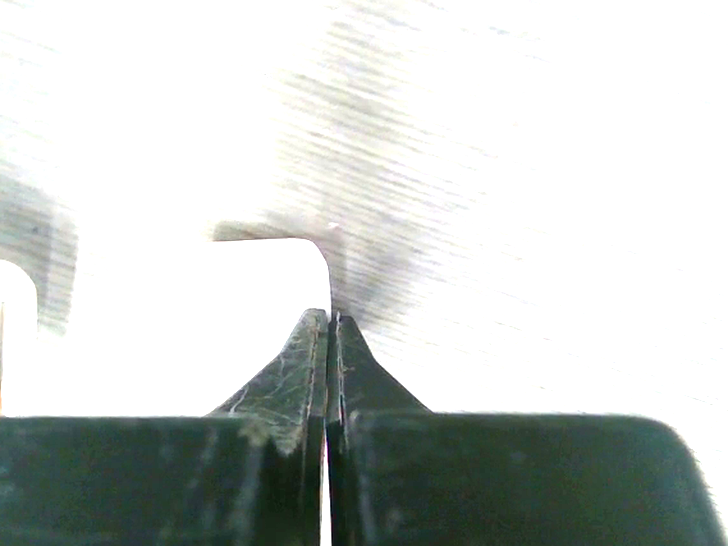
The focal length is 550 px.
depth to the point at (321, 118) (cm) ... 13
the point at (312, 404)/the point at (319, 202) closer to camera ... point at (312, 404)
